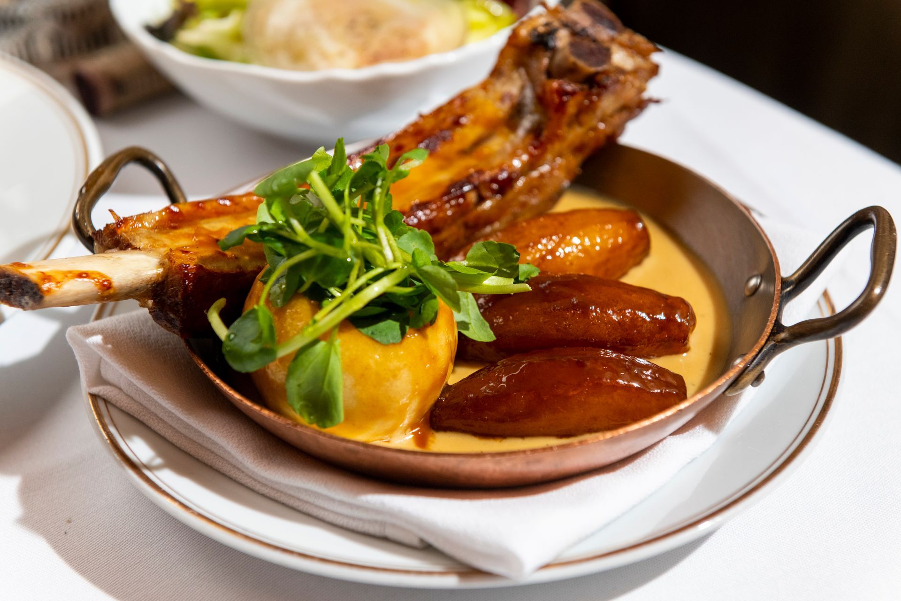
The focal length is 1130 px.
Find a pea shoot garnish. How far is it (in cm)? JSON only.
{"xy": [350, 272], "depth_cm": 34.6}
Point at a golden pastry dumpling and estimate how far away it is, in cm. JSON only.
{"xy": [368, 372], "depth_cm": 34.7}
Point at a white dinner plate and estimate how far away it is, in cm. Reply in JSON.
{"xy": [400, 565], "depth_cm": 32.8}
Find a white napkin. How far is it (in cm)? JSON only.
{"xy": [386, 506], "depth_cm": 33.6}
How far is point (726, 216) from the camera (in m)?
0.45
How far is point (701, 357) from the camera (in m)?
0.41
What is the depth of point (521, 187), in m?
0.47
